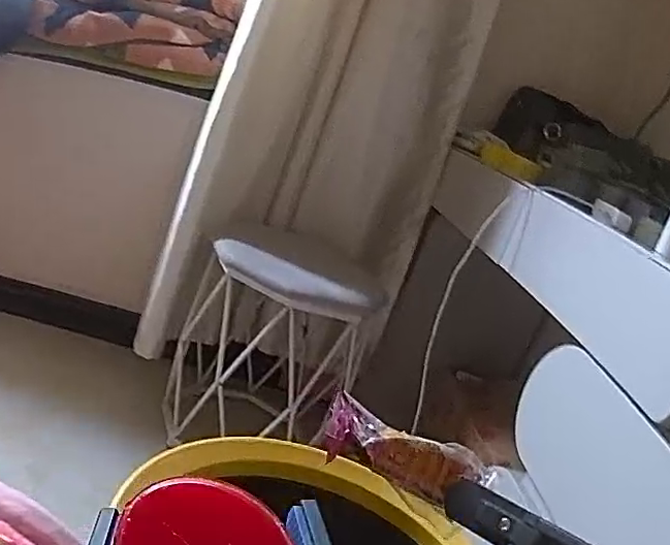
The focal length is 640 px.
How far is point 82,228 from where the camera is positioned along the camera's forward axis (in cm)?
141.0

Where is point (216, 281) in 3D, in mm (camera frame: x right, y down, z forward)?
(-228, 16, 1217)

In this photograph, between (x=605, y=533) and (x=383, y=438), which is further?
(x=605, y=533)

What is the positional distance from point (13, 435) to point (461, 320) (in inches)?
40.61

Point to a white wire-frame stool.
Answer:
(283,352)

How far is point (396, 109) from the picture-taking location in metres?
1.325

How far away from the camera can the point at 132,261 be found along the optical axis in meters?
1.457

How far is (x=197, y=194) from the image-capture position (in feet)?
3.854

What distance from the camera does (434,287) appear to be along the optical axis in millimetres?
1477

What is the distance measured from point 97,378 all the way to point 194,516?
1.377 meters

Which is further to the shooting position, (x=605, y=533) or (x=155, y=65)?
(x=155, y=65)

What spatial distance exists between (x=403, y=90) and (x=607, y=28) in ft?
1.915

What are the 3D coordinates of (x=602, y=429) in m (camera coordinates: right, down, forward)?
(0.311, 0.163, 0.666)

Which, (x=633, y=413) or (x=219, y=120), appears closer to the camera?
(x=633, y=413)

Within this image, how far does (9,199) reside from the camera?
53.38 inches

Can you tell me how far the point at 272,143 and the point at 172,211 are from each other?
12.04 inches

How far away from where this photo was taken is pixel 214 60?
1.317 meters

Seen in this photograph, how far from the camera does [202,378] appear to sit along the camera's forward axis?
4.378 ft
